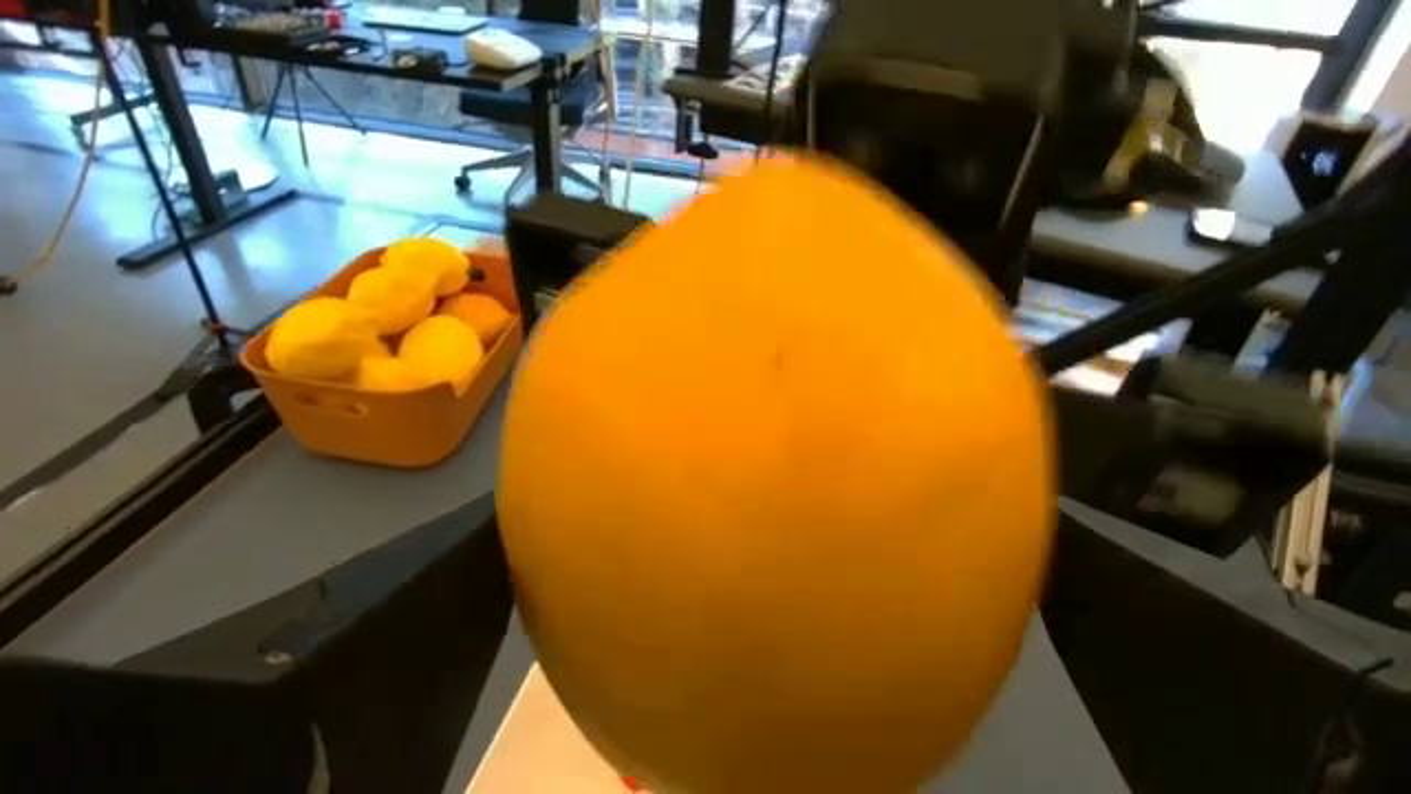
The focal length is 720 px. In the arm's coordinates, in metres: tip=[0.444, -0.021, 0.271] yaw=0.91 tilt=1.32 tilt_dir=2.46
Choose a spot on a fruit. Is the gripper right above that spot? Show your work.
Fruit: at (777, 477)
Going straight down, the gripper lands at: (778, 529)
Error right in the image ≈ -0.006 m
Error up in the image ≈ -0.026 m (as if seen from straight overhead; perspective puts the point's pixel above the landing spot)
Image right, in the arm's axes = (cos(yaw), sin(yaw)) = (cos(0.91), sin(0.91)) = (0.614, 0.790)
Image up, in the arm's axes = (-sin(yaw), cos(yaw)) = (-0.790, 0.614)
Move = error right · image right + error up · image up = -0.006 · (0.614, 0.790) + (-0.026) · (-0.790, 0.614) = (0.017, -0.021) m
Target = tip + move = (0.444, -0.021) + (0.017, -0.021) = (0.461, -0.042) m
Distance to move = √(0.017² + (-0.021)²) = 0.027 m
Lined up (within 0.02 m)? 0.027 ≥ 0.02, so no
